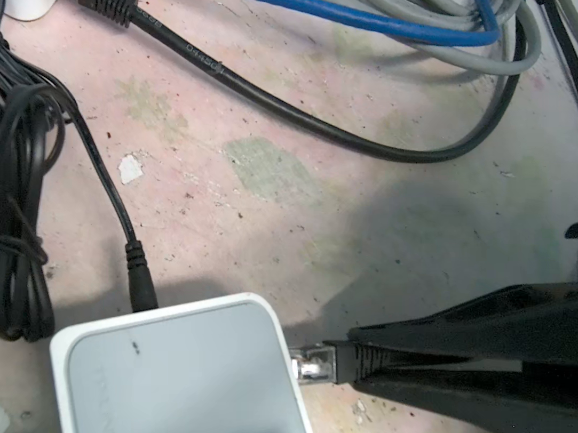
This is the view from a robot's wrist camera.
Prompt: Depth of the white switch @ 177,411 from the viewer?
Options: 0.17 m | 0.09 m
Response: 0.09 m

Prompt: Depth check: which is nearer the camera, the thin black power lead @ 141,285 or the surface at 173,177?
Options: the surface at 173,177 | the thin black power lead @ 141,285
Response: the thin black power lead @ 141,285

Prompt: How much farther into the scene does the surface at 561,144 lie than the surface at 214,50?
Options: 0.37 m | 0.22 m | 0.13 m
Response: 0.13 m

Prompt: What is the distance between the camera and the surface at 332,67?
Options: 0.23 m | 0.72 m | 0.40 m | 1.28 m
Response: 0.23 m

